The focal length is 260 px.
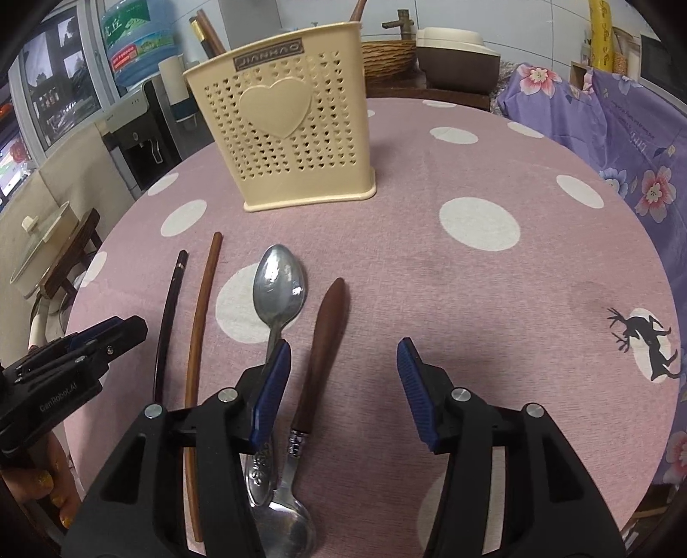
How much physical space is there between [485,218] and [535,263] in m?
0.058

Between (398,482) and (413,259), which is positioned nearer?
(398,482)

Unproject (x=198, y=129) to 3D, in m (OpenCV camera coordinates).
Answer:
(-0.523, -0.532, 0.736)

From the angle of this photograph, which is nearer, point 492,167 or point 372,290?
point 372,290

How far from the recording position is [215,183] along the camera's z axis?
31.6cm

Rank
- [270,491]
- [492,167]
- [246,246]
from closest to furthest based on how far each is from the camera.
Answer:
[270,491] → [246,246] → [492,167]

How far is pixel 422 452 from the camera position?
102 millimetres

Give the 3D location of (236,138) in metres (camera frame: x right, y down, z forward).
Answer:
(-0.089, -0.115, 0.185)

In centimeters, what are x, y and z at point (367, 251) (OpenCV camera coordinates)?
(1.7, -1.8, 18.9)

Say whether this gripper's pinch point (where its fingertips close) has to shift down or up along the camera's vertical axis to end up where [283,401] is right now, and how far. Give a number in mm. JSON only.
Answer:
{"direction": "down", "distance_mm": 31}

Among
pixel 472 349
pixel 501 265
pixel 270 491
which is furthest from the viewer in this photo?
pixel 501 265

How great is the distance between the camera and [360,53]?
0.133 meters

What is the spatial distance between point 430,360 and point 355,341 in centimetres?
4.3

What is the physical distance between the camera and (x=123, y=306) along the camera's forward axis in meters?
0.194

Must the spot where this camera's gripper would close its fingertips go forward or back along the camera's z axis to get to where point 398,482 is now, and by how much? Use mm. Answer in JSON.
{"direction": "back", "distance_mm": 35}

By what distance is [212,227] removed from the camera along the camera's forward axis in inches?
9.63

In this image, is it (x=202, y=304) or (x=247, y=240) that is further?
(x=247, y=240)

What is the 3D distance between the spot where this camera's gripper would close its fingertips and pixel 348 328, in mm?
24

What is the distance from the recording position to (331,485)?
0.318ft

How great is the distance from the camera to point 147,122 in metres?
0.562

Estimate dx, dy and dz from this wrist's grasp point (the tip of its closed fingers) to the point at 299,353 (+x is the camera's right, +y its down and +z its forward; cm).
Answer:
(-2.7, 0.7, 1.7)

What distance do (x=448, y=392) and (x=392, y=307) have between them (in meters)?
0.082

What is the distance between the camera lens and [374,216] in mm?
214

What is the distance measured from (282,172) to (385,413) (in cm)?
20.0

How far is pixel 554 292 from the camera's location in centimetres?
14.1

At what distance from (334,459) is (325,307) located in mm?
85

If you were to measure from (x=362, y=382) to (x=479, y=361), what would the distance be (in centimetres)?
6.5
